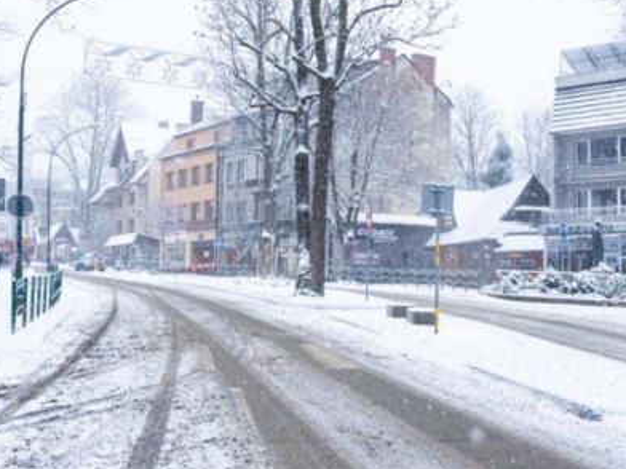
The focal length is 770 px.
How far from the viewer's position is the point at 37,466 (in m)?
4.94

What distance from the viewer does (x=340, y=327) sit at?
15527 mm

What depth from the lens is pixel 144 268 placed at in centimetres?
6614

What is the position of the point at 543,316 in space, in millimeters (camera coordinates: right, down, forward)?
(6098, 2176, 20248)

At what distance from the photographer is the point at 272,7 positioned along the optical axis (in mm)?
29741

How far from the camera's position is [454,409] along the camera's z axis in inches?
280

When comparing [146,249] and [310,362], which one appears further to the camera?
[146,249]

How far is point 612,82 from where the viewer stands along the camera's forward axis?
43174mm

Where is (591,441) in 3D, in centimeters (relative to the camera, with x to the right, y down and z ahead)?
(217, 161, 595)

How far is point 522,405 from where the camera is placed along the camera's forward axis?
24.1 feet

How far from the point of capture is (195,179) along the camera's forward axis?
6245 centimetres

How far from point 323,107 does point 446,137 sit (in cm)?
3193

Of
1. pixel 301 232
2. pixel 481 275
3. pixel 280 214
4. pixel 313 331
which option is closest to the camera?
pixel 313 331

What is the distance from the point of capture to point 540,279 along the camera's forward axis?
2941cm

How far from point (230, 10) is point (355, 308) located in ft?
37.2

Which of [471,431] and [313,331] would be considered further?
[313,331]

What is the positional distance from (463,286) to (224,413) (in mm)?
33207

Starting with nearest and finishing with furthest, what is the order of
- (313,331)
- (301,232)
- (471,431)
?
1. (471,431)
2. (313,331)
3. (301,232)

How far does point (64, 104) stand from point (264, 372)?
57933 millimetres

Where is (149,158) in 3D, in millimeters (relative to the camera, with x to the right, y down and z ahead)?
(-15897, -7355, 74615)

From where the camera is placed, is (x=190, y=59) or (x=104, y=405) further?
(x=190, y=59)

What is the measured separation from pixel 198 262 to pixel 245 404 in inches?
2181

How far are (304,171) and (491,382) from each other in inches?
592
